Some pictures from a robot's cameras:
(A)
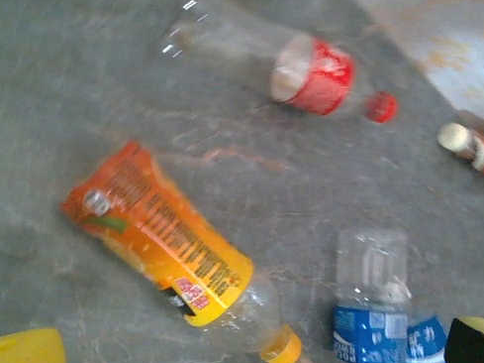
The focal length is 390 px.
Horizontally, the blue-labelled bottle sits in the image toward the right.
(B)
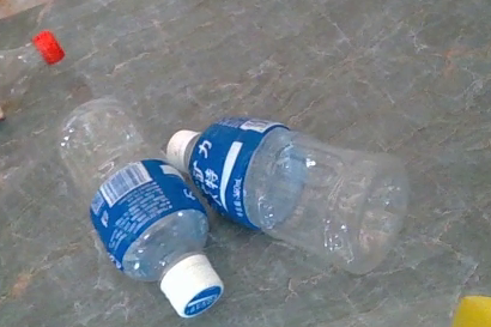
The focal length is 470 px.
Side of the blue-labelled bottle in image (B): left.
